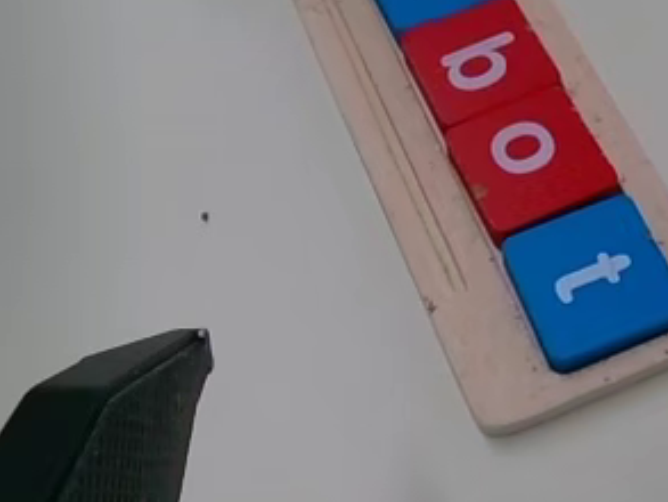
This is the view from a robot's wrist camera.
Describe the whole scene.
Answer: A light wooden holder with a row of red and blue tiles lies at an angle on a plain pale surface. The tiles have white letters, with b, o and t visible, and another blue tile is cut off at the top. A small dark speck sits on the surface to the left, and part of a black gripper shows in the lower left corner.
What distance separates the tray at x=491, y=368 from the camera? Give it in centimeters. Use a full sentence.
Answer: Along the camera's viewing axis, the tray at x=491, y=368 is 17.7 centimetres out.
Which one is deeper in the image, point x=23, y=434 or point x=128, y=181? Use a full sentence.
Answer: Measured from the camera, the farther of point x=128, y=181 and point x=23, y=434 is point x=128, y=181.
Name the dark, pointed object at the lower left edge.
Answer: A black gripper finger
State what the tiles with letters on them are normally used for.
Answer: They are normally used for learning letters and spelling words.
